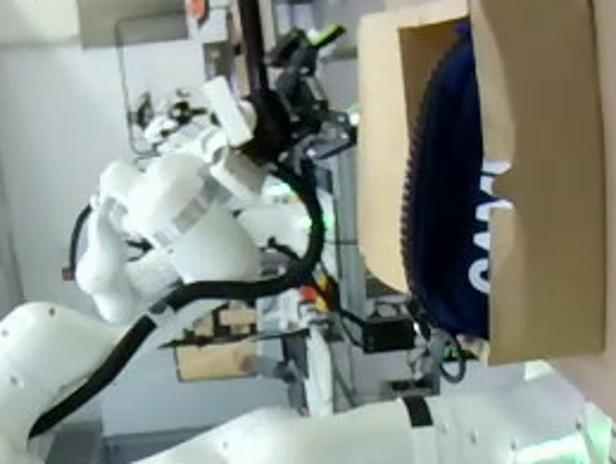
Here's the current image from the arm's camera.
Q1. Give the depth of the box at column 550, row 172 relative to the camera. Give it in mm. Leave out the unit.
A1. 543

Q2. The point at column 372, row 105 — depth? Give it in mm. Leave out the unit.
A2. 818

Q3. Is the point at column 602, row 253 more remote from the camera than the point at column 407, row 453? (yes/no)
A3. no

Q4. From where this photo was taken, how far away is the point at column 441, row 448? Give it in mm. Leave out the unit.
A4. 888

